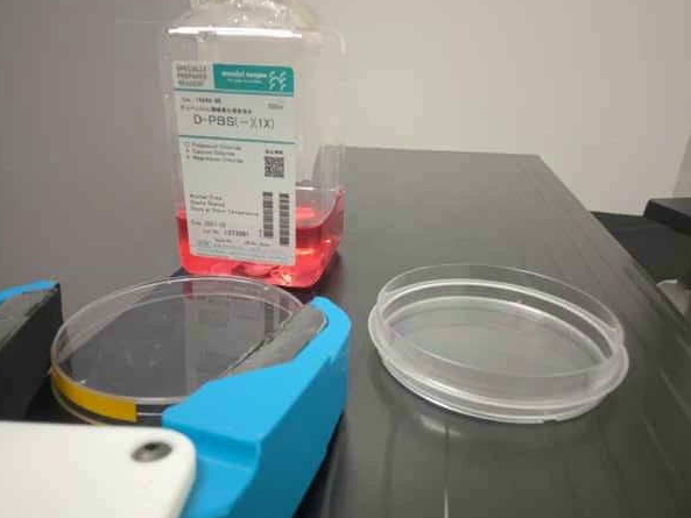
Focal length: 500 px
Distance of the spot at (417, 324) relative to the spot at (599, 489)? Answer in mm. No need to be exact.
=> 98 millimeters
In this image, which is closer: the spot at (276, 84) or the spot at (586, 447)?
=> the spot at (586, 447)
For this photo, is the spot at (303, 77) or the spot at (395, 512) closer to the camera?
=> the spot at (395, 512)
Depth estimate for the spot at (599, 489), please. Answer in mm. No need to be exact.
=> 143 millimeters
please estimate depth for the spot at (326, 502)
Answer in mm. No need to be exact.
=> 137 millimeters
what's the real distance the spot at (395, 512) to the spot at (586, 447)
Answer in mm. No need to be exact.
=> 67 millimeters
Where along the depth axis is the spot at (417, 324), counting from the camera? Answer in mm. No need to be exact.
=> 226 millimeters
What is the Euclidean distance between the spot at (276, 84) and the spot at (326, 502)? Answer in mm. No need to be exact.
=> 166 millimeters
